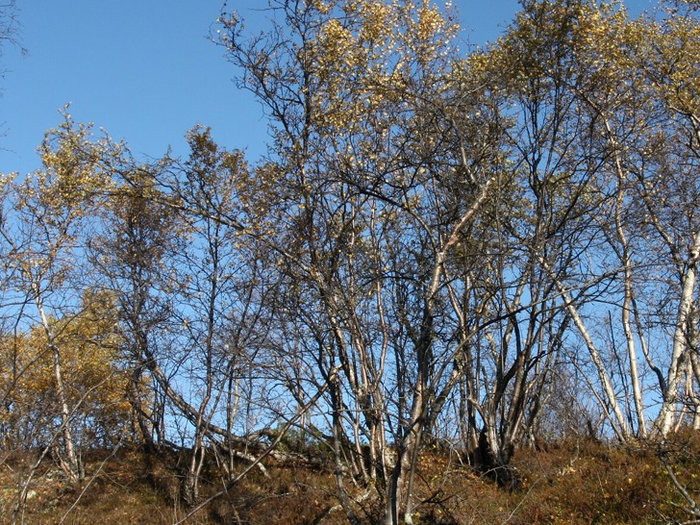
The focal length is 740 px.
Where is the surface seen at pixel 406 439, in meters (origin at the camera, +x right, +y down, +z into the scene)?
(0.66, 2.05, 8.56)

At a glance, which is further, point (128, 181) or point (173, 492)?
point (173, 492)

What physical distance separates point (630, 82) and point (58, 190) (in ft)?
45.5

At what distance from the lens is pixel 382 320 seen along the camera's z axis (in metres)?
11.2

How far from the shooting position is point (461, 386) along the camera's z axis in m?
15.1

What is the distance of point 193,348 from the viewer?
1563 centimetres

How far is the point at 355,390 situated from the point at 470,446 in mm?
3933

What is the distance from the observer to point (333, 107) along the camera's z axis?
10725 millimetres

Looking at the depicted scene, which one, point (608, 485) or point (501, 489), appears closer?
point (608, 485)

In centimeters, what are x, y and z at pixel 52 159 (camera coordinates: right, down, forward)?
(-747, -261, 1970)

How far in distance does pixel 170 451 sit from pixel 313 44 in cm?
1239

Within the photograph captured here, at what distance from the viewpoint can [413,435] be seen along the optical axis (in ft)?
27.9

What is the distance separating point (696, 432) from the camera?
11.2 meters

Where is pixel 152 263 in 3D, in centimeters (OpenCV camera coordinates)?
(-439, 4, 1725)

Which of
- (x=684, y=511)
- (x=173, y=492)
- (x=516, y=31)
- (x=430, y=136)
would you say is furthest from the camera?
(x=173, y=492)

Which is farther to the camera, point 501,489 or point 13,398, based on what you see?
point 13,398

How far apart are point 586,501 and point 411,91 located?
5.91 metres

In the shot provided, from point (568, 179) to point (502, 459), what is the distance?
185 inches

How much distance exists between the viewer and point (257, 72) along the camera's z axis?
10.1 meters

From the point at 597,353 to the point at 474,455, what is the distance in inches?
107

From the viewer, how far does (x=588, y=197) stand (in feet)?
41.1

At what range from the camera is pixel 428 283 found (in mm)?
9568

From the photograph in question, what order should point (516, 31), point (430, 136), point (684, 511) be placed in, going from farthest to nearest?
point (516, 31), point (430, 136), point (684, 511)
